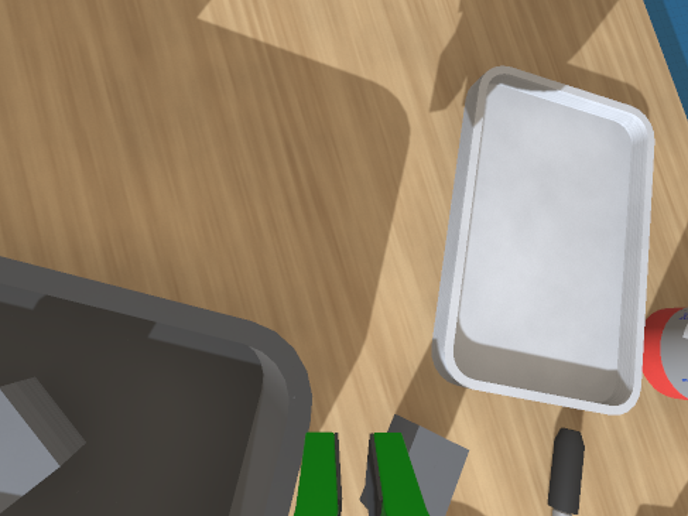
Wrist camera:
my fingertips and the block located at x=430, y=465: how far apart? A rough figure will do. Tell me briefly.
10 cm.
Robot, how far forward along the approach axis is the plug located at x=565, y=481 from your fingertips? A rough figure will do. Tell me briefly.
Something like 8 cm.
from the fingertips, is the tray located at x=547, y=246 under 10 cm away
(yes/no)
No.
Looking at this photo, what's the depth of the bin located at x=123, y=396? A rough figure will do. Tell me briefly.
Depth: 21 cm.
